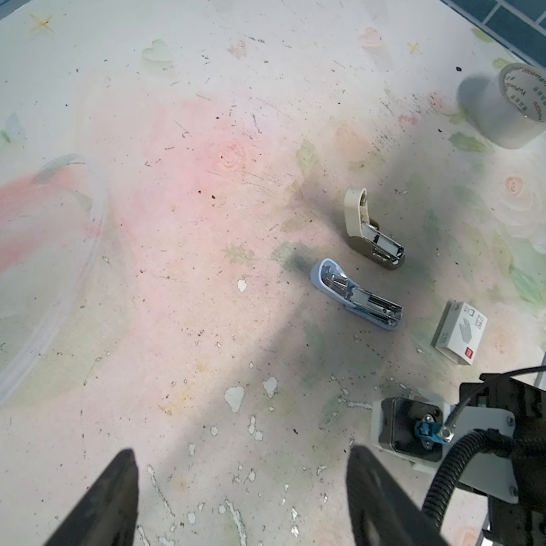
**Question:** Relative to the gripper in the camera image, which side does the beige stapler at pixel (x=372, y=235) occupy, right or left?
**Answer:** right

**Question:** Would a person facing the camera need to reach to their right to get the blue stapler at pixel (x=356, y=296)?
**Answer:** no

